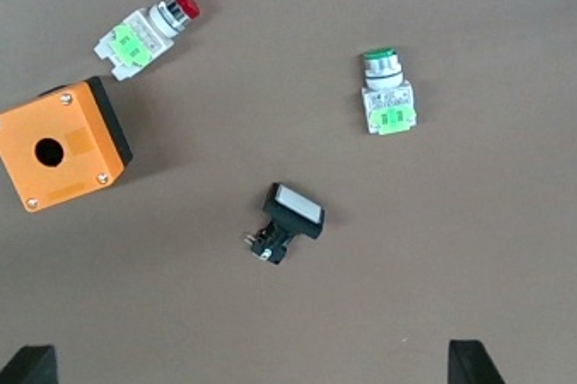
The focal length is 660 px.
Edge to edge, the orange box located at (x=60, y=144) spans 0.089 meters.
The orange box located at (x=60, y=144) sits 0.493 meters from the camera.
